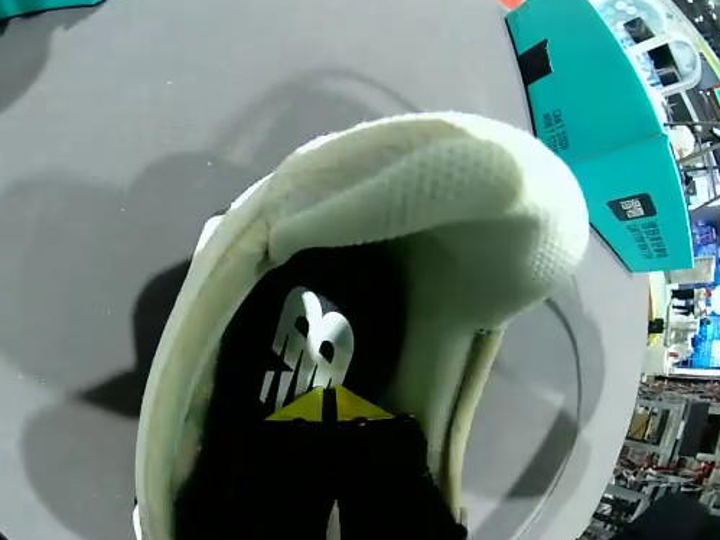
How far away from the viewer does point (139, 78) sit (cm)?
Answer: 11.2 cm.
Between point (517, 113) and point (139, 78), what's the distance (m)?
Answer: 0.312 m.
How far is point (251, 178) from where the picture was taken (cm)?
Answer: 13.7 cm.
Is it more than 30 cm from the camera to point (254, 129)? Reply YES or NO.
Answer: NO.
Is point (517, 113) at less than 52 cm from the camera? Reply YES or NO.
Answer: YES.
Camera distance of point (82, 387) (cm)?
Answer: 9.1 cm.
